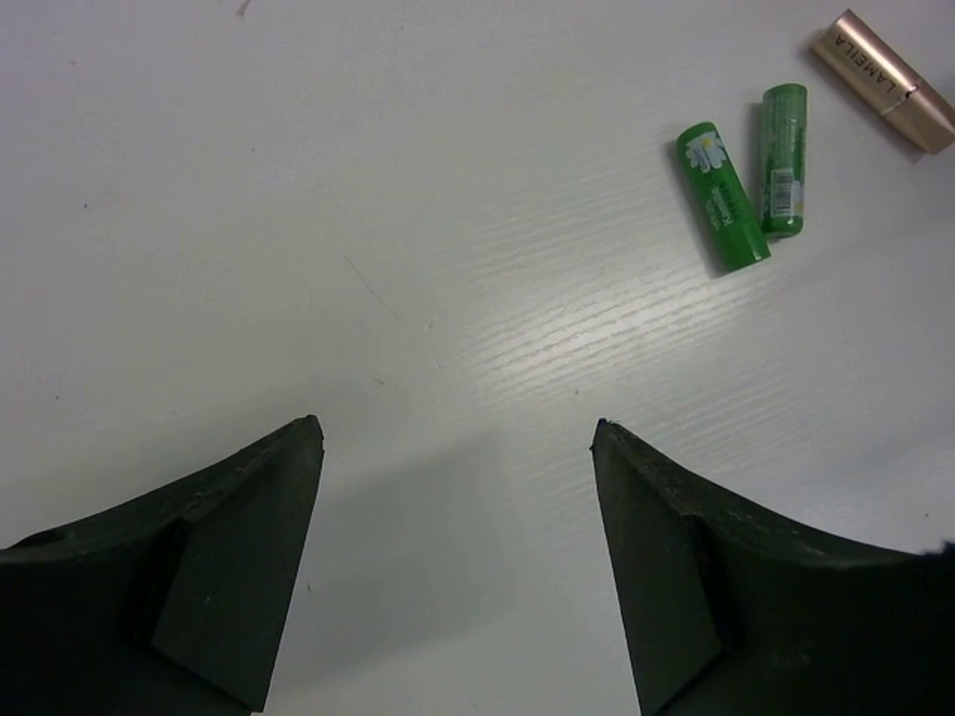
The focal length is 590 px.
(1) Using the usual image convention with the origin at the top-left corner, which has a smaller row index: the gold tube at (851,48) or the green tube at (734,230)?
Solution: The gold tube.
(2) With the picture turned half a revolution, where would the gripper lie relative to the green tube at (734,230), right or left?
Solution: Right.
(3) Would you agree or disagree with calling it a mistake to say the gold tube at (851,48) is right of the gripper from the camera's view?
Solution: Disagree.
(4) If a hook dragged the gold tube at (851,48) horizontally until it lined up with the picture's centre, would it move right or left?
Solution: Left.
